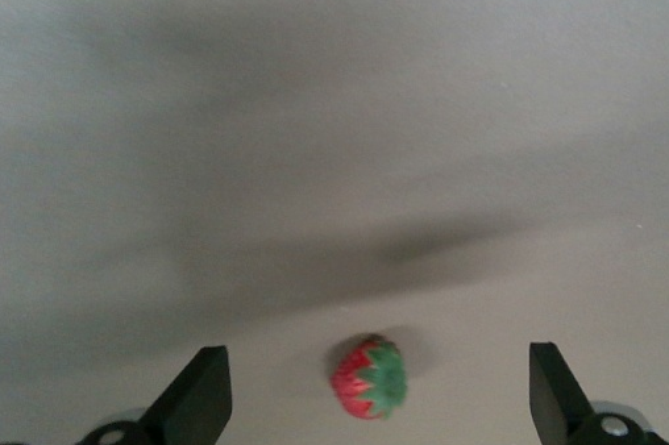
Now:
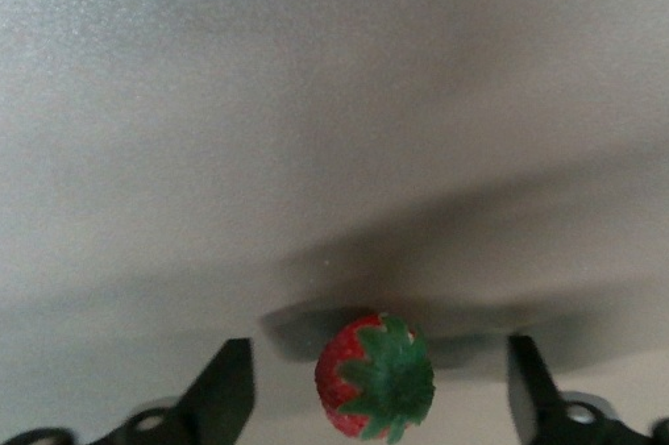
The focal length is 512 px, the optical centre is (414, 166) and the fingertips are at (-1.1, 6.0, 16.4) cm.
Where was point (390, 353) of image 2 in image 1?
[387, 363]
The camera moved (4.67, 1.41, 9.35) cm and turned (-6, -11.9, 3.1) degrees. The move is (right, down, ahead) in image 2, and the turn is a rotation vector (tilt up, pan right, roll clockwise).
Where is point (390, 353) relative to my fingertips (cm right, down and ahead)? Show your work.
Match in image 1: (387, 363)
Lens distortion: small
With the camera's turn undone = (387, 363) rotated by (6, 11.9, -3.1) degrees = (502, 304)
Shift in x = 502 − 390 = 112 px
Pixels from centre = 502 − 414 = 88 px
Depth = (focal length × move right − pixels from centre × move ahead) ÷ shift = (512 × 4.67 − 88 × 9.35) ÷ 112 = (2391.04 − 822.8) ÷ 112 = 1568.24 ÷ 112 = 14.0 cm
Right of the camera = (x − centre x) × depth ÷ focal length = (390 − 414) × 14.0 ÷ 512 = -0.7 cm
Down from the camera = (y − centre y) × depth ÷ focal length = (353 − 166) × 14.0 ÷ 512 = 5.1 cm
Offset = (right, down, depth) − fingertips = (-0.7, 5.1, 14.0) − (-1.1, 6.0, 16.4) = (0.4, -0.9, -2.4) cm
Would closing now pinch that exact spot? maybe
